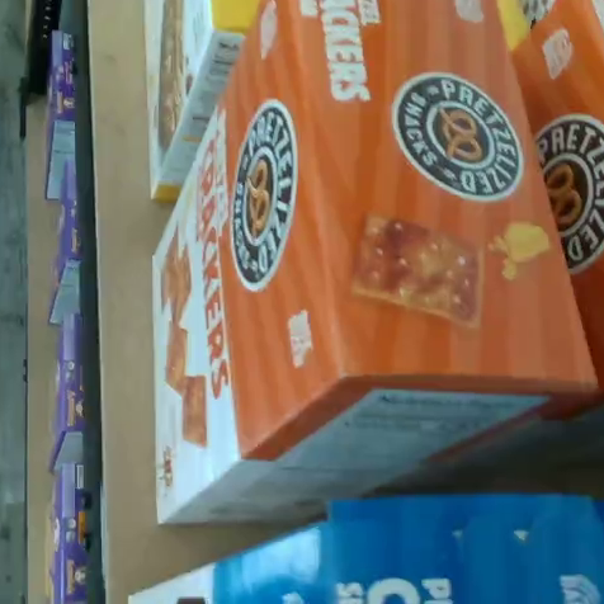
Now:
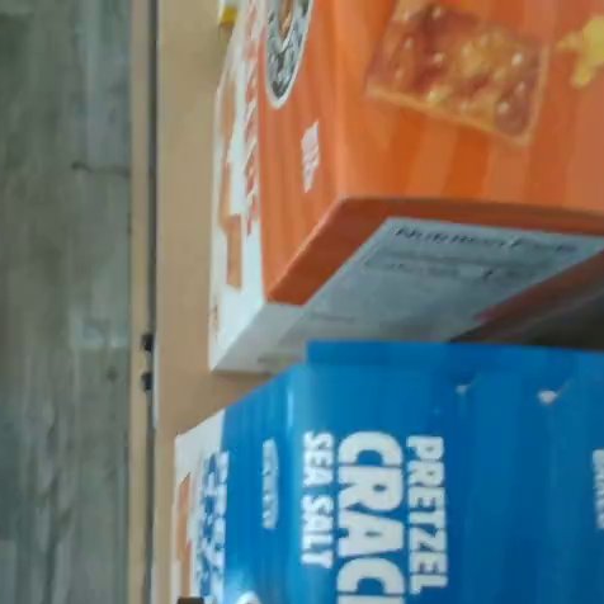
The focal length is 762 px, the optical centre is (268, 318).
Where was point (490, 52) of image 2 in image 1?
[441, 256]
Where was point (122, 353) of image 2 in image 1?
[16, 509]
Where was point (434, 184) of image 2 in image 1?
[413, 362]
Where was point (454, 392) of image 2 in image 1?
[452, 536]
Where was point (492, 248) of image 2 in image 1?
[450, 407]
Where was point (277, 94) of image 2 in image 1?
[250, 280]
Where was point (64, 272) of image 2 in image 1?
out of view
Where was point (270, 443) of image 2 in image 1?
[293, 596]
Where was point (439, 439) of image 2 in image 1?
[447, 580]
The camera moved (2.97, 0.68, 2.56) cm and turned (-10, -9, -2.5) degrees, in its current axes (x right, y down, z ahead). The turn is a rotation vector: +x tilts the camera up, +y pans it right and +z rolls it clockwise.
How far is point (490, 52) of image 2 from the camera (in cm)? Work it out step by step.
In image 1: (441, 256)
Lens distortion: small
Without the rotation = (441, 256) rotated by (10, 9, 2.5) degrees = (586, 123)
Parallax in x = 586 − 490 = 96 px
Pixels from centre = 586 − 268 = 318 px
Depth = (focal length × move right − pixels from centre × move ahead) ÷ parallax = (762 × 2.97 − 318 × 2.56) ÷ 96 = (2263.14 − 814.08) ÷ 96 = 1449.06 ÷ 96 = 15.1 cm
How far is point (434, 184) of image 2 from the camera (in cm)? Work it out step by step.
In image 1: (413, 362)
Lens distortion: small
Without the rotation = (413, 362) rotated by (10, 9, 2.5) degrees = (544, 237)
Parallax in x = 544 − 434 = 110 px
Pixels from centre = 544 − 268 = 276 px
Depth = (focal length × move right − pixels from centre × move ahead) ÷ parallax = (762 × 2.97 − 276 × 2.56) ÷ 110 = (2263.14 − 706.56) ÷ 110 = 1556.58 ÷ 110 = 14.2 cm
